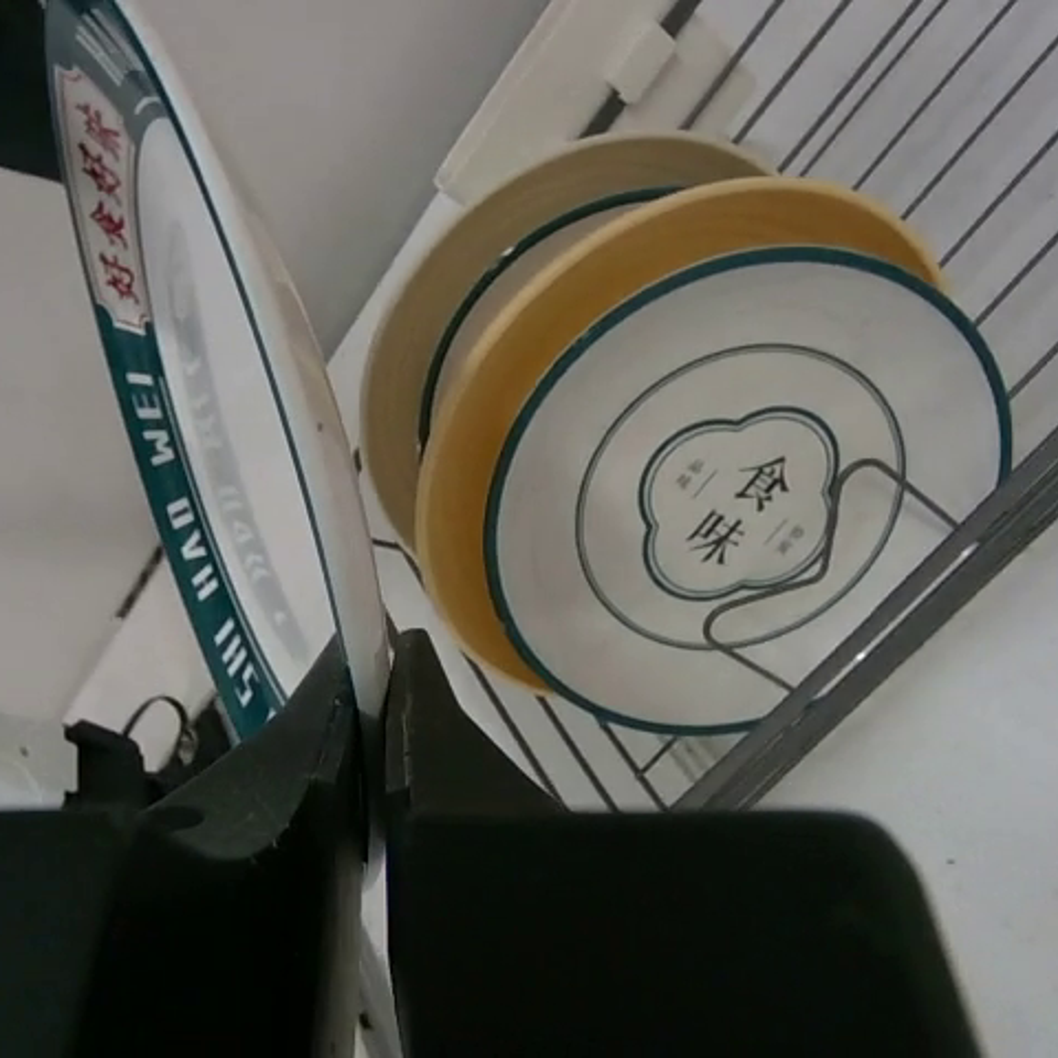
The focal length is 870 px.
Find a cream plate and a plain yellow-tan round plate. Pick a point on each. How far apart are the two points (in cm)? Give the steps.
Cream plate: pixel (699, 501), depth ≈ 30.0 cm
Plain yellow-tan round plate: pixel (699, 225), depth ≈ 24.8 cm
Difference across the image ≈ 7.9 cm
Depth difference = 30.0 − 24.8 = 5.2 cm
Straight-line distance = √(difference across the image² + depth difference²) = √(7.9² + 5.2²) = 9.5 cm
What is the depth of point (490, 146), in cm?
39.0
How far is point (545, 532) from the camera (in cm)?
29.3
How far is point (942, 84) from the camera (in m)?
0.383
